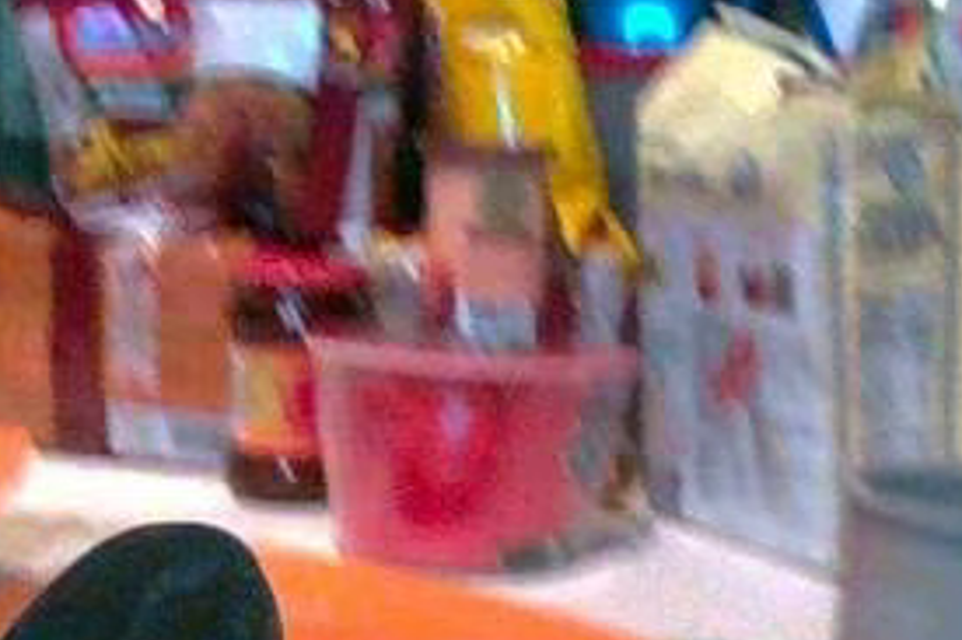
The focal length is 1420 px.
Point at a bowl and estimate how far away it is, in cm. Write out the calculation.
Location: (474, 459)
Opposite edges: (323, 451), (627, 451)
Apparent span = 627 - 323 = 304 px
Physical span ≈ 12.1 cm
Depth = focal length · physical span / apparent span = 1420 · 12.1 / 304 = 56.5 cm
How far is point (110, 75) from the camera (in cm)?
67.6
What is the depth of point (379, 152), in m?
0.674
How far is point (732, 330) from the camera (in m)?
0.595
